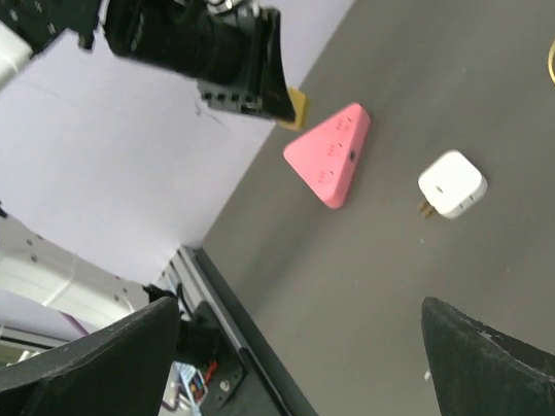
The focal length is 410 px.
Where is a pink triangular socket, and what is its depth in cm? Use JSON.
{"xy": [324, 157], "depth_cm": 56.5}
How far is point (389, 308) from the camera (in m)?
0.44
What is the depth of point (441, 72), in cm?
51.9
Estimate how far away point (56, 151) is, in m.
0.69
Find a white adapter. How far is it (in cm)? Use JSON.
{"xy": [450, 184], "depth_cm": 42.6}
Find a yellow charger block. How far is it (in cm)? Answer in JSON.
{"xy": [300, 100], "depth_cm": 47.2}
